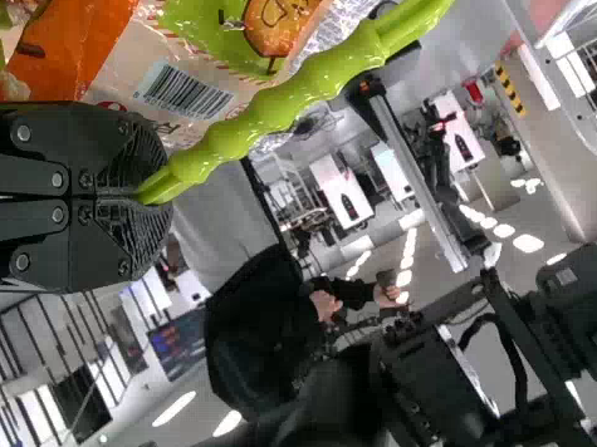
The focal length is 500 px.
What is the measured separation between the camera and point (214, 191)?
60.69 inches

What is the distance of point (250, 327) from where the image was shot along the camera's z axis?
1.50 m

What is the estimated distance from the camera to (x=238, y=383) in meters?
1.47

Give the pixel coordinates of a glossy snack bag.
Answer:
(220, 19)

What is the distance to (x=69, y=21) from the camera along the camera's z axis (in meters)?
0.18

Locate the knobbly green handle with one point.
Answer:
[316, 93]
